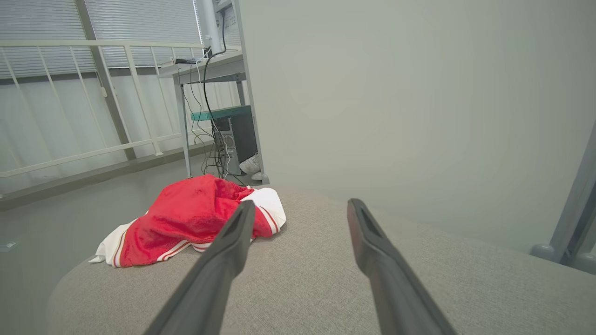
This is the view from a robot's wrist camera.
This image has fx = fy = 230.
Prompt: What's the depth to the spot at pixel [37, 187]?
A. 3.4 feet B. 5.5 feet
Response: B

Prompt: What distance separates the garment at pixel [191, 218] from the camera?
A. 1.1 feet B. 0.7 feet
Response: A

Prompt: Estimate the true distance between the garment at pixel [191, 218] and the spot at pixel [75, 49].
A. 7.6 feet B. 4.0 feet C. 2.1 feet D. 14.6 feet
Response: A

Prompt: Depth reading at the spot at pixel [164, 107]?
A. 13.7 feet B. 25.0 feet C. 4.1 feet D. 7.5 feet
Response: D

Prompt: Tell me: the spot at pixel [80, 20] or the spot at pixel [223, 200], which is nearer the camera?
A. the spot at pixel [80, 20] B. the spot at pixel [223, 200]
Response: B

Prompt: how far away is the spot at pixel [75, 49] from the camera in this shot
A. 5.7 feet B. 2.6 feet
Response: A

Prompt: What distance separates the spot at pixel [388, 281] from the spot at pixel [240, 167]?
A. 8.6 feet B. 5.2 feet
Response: B

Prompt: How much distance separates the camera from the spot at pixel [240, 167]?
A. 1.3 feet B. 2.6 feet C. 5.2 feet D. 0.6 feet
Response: C

